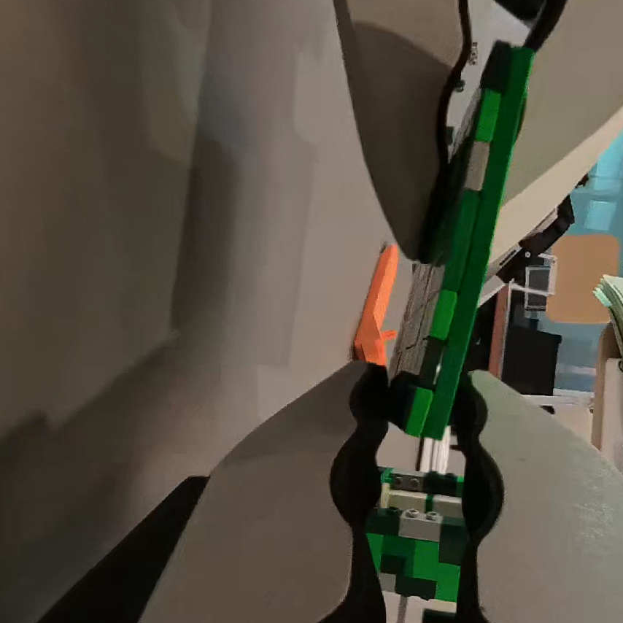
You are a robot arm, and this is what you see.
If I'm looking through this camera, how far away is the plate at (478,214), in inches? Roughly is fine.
Approximately 4 in
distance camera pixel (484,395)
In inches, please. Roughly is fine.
Approximately 4 in
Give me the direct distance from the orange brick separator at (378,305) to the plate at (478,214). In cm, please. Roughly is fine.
Approximately 17 cm
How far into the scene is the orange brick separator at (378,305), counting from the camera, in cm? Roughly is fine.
Approximately 27 cm
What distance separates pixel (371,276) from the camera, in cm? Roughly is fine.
Approximately 28 cm
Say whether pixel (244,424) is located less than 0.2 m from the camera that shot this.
Yes
